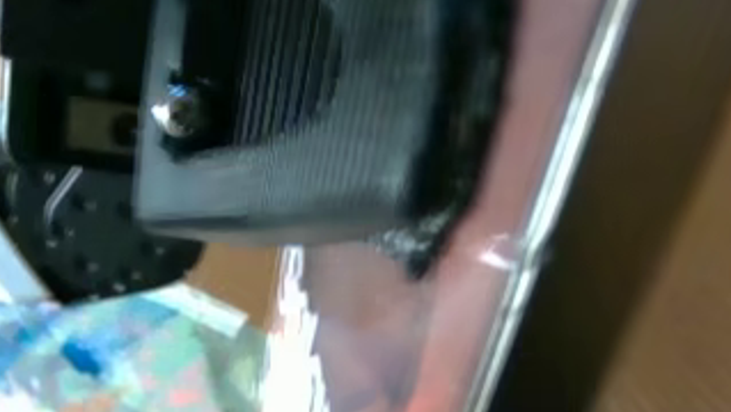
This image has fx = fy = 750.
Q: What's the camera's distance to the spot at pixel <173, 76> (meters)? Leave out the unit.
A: 0.103
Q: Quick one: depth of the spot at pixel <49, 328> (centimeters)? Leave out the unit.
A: 95.5
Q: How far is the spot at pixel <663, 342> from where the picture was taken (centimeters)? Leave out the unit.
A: 39.1
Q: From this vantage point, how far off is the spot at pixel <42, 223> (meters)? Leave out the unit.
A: 0.245
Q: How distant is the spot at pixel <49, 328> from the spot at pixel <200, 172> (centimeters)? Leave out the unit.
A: 95.3
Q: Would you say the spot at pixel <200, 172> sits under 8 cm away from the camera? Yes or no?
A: no
